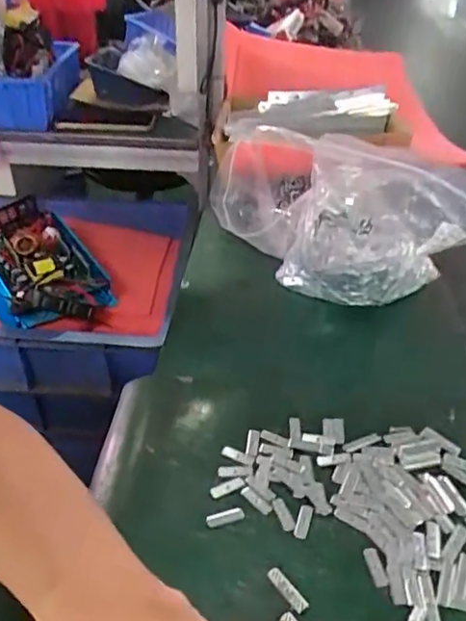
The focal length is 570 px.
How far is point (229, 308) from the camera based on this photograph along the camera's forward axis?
63.3 centimetres

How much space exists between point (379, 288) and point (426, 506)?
0.210 m

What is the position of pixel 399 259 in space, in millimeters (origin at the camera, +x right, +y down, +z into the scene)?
(151, -46, 518)

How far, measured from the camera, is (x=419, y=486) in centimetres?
40.1

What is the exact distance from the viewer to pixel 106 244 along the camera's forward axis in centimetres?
102.8

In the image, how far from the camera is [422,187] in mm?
488

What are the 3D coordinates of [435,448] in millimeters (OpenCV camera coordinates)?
(153, 104, 424)

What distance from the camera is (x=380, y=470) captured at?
1.345 ft

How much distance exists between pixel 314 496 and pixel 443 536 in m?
0.088

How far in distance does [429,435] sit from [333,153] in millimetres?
255

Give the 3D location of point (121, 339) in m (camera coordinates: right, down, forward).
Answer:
(-0.143, 0.038, 0.724)

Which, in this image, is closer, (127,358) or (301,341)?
(301,341)

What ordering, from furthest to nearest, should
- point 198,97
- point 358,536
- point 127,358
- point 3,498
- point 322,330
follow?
point 198,97 → point 127,358 → point 322,330 → point 358,536 → point 3,498

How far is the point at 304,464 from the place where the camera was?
1.367 ft

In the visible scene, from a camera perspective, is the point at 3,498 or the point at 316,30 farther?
the point at 316,30

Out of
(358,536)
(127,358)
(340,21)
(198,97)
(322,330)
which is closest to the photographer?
(358,536)

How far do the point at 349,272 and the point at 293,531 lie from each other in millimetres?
233

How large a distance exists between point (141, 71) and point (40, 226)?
29.9cm

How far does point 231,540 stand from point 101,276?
1.724 ft

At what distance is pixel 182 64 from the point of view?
79.8cm

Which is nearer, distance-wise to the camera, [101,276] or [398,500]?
[398,500]

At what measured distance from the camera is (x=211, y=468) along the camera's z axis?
1.346ft

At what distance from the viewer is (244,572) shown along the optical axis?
1.151ft
